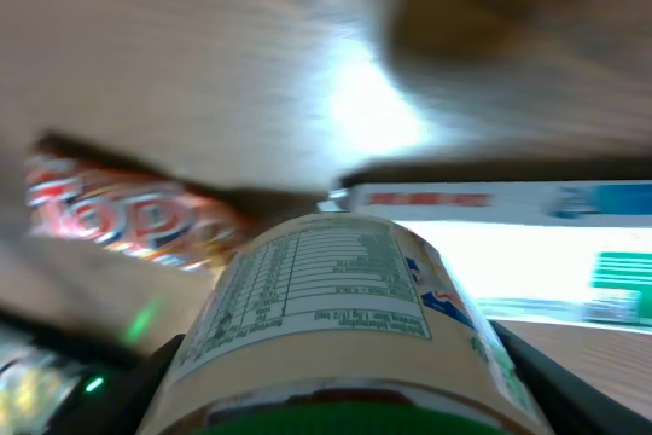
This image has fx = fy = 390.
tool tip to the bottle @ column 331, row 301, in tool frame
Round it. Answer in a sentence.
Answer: Measured from the fingertips in the gripper frame, the bottle @ column 331, row 301 lies 0 cm right, 3 cm up and 2 cm back.
